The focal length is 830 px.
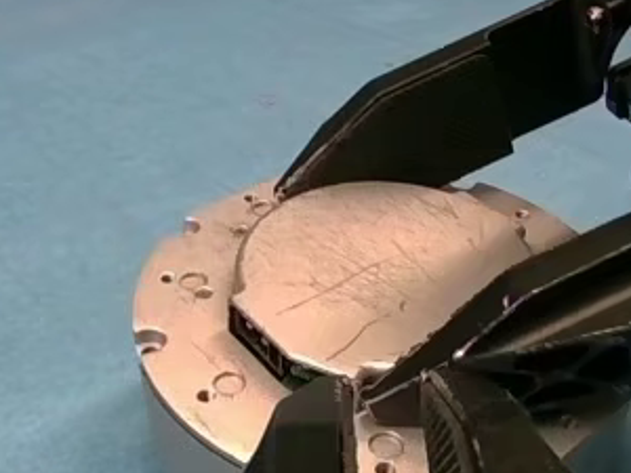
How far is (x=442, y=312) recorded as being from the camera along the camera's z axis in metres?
0.139

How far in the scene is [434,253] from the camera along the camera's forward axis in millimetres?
152

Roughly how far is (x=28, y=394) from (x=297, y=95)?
0.158 meters

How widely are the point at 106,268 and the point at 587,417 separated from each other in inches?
5.48

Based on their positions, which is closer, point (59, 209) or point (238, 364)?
point (238, 364)

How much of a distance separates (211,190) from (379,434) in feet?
0.475

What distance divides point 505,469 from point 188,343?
0.261 ft

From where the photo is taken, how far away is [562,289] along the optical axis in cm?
11.5

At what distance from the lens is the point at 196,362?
14.0cm

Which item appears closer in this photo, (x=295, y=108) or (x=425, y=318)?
(x=425, y=318)

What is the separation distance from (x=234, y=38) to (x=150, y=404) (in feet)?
0.751

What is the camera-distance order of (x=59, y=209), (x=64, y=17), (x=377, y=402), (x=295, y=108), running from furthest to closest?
(x=64, y=17)
(x=295, y=108)
(x=59, y=209)
(x=377, y=402)

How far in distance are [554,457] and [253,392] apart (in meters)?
0.067

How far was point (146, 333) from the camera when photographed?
14.6 centimetres

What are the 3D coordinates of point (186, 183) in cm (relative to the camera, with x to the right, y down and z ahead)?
(-4.0, -1.6, 25.6)

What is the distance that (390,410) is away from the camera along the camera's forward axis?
12.3cm

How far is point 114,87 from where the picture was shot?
0.304 metres

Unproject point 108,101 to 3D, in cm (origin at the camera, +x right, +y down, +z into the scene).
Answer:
(-7.3, -4.7, 29.5)

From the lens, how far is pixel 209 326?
14.7 cm

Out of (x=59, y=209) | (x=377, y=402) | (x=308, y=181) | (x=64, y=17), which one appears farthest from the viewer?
(x=64, y=17)

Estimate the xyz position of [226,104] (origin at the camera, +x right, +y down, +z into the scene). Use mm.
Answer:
(-32, -47, 297)

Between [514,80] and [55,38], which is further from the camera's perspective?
[55,38]

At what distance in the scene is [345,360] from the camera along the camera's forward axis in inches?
5.14
